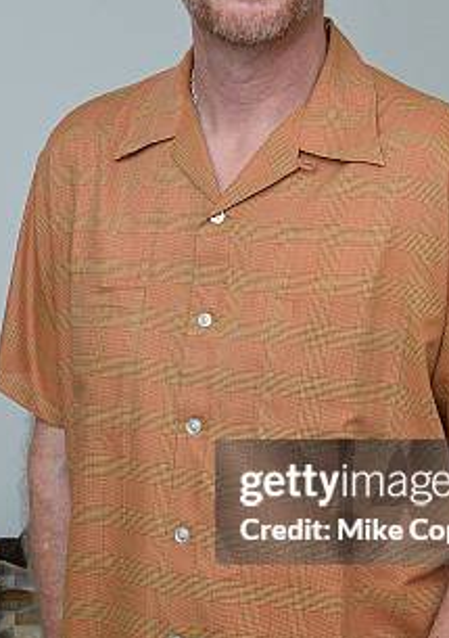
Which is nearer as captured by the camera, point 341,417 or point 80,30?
point 341,417

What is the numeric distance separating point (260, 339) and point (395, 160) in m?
0.21

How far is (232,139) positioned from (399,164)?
0.18 metres

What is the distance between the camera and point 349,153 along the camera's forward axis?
1.54m

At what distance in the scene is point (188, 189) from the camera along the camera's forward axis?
1.59 m

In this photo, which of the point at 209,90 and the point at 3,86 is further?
the point at 3,86

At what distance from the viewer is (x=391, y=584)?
1.54 m

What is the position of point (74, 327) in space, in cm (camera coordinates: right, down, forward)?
(-15, 1, 164)

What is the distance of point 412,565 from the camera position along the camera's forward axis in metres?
1.55

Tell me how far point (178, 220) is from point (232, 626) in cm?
38

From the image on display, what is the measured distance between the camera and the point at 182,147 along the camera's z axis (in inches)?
63.7

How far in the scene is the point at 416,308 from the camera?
1520mm

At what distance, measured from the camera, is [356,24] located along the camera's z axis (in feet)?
9.52

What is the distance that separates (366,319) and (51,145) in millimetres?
414

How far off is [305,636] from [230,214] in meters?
0.39

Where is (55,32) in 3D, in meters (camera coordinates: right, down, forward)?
(-0.29, -0.50, 2.90)

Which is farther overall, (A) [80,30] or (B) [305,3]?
(A) [80,30]

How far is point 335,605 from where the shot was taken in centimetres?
153

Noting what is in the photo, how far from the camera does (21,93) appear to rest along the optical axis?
2904 millimetres

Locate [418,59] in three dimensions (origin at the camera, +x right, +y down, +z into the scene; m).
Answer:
(0.34, -0.46, 2.93)

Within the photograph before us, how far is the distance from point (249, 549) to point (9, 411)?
4.92ft
